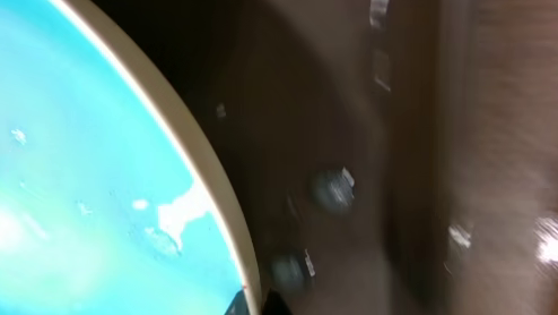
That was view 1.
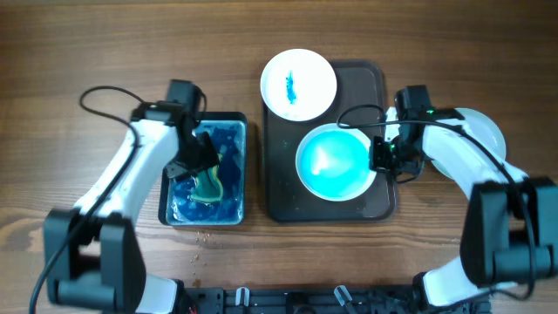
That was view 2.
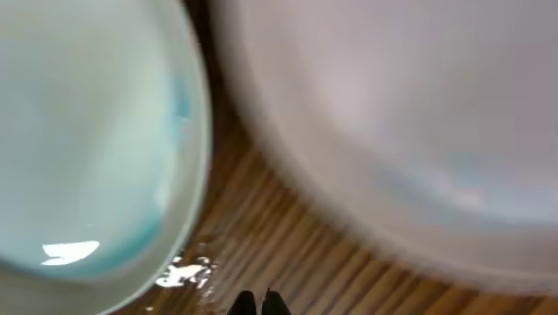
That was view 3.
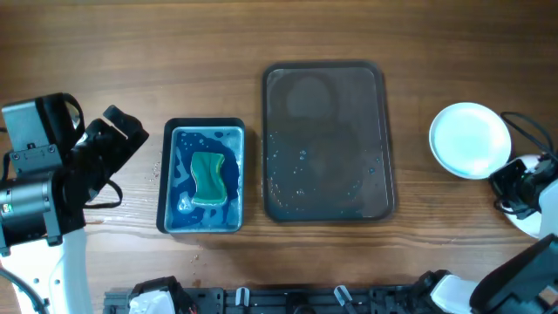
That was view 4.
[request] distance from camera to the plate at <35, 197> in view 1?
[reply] 11.8 cm
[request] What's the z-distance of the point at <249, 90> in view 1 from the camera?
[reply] 9.3 cm
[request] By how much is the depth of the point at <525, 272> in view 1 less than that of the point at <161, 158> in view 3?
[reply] 5.3 cm
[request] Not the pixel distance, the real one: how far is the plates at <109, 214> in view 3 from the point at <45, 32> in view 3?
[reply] 8.2 cm
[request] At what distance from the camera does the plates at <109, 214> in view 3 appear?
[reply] 16.0 cm
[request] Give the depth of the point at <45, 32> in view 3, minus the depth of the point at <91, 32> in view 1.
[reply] 6.3 cm
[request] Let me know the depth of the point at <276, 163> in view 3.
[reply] 14.6 cm
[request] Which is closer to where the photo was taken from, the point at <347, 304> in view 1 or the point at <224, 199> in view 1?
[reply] the point at <224, 199> in view 1
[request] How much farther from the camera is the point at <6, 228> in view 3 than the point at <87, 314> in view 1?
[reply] 3.9 cm
